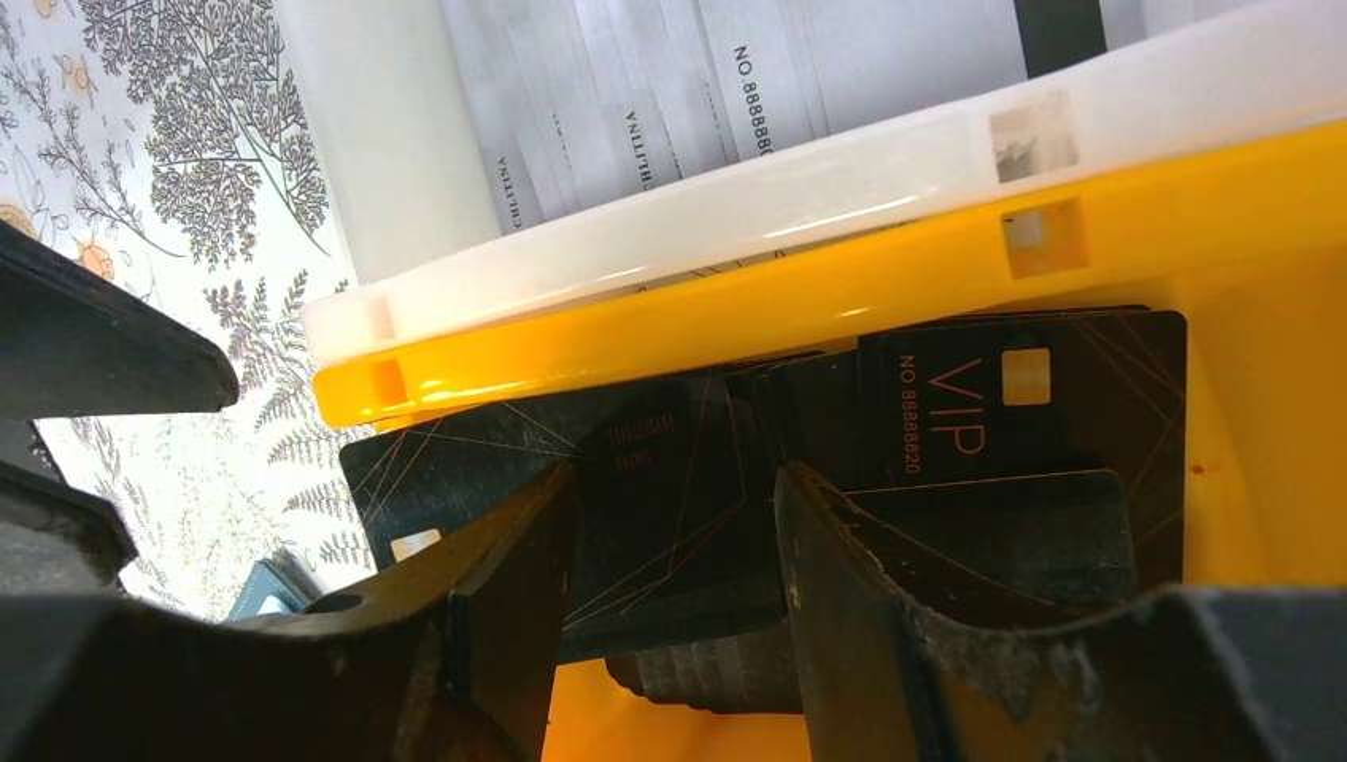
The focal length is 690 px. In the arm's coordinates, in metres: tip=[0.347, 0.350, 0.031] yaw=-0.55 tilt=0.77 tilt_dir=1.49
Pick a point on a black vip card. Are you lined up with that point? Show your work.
Black vip card: at (675, 578)
Where the gripper would land, going straight down: (676, 473)
Error right in the image: about 0.005 m
Error up in the image: about -0.018 m
Image right, in the arm's axes = (cos(yaw), sin(yaw)) = (cos(-0.55), sin(-0.55)) = (0.853, -0.523)
Image up, in the arm's axes = (-sin(yaw), cos(yaw)) = (0.523, 0.853)
Move = error right * image right + error up * image up = 0.005 * (0.853, -0.523) + (-0.018) * (0.523, 0.853) = (-0.005, -0.018) m
Goal = tip + move = (0.347, 0.350) + (-0.005, -0.018) = (0.342, 0.332) m
Distance to move = sqrt((-0.005)^2 + (-0.018)^2) = 0.019 m
Lined up (within 0.02 m)? 0.019 < 0.02, so yes
